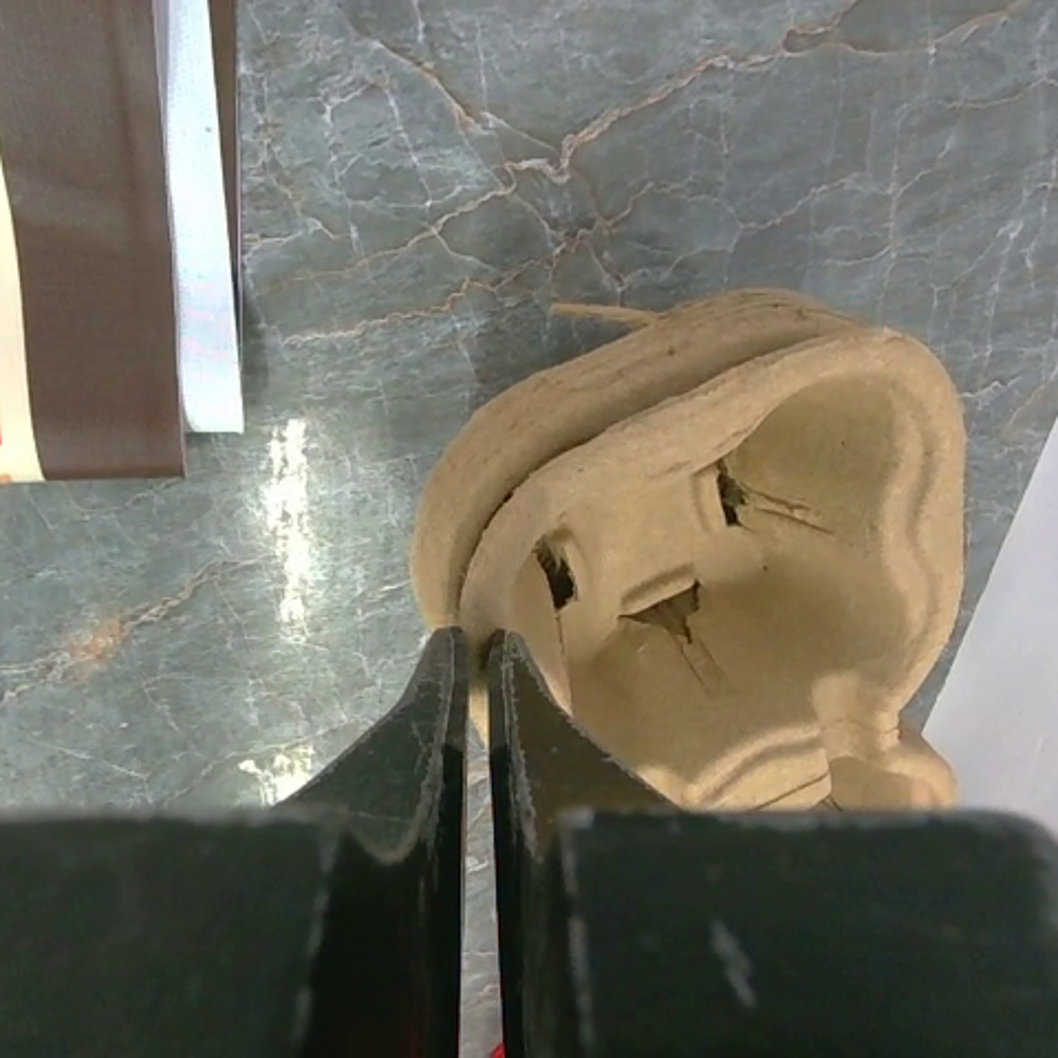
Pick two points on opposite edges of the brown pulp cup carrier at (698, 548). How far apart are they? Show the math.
Real size ≈ 10.7 cm
Opposite edges: (415, 544), (962, 553)
Size in the image = √((962 - 415)² + (553 - 544)²) = 547 px
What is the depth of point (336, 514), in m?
0.206
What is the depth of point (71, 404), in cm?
16.6
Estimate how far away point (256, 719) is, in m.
0.228
